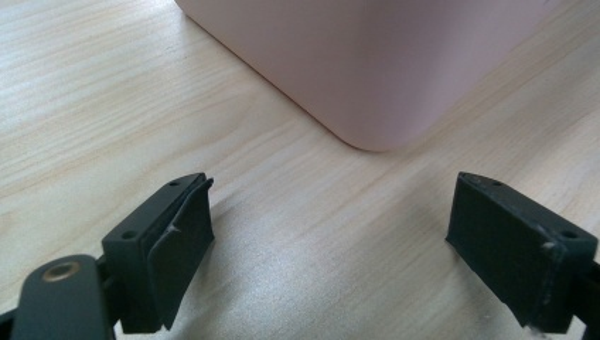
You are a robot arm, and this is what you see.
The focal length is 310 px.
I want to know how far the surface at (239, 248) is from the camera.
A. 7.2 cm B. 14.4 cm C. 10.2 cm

C. 10.2 cm

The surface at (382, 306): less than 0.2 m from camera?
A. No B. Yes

B. Yes

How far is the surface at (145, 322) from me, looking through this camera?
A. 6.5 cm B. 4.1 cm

A. 6.5 cm

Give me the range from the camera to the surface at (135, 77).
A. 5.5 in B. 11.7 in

A. 5.5 in

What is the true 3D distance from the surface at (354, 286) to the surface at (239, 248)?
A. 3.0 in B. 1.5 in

B. 1.5 in

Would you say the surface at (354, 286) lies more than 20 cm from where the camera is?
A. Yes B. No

B. No

